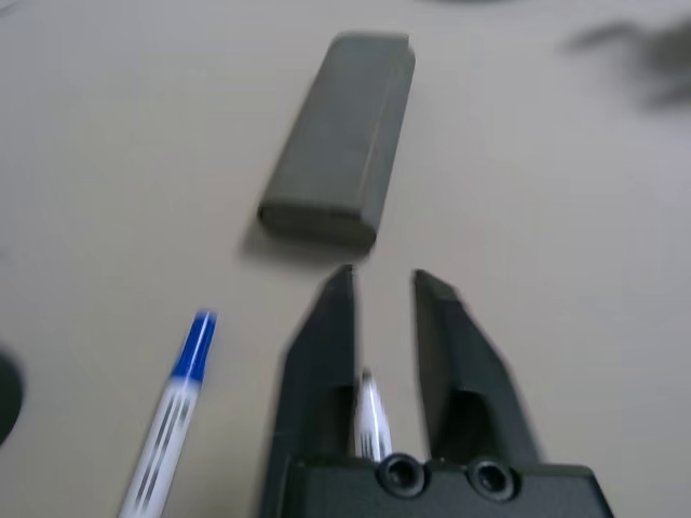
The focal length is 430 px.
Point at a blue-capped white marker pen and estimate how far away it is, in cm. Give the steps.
Position in the image: (174, 412)
Endpoints: (156, 412), (189, 422)
Size in pixels = sqrt((189 - 156)^2 + (422 - 412)^2) = 34 px
Real size ≈ 1.5 cm
Distance = focal length * real size / size in pixels = 430 * 1.5 / 34 = 19.0 cm
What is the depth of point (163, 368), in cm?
18.9
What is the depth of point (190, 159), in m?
0.27
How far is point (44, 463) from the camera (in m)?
0.17
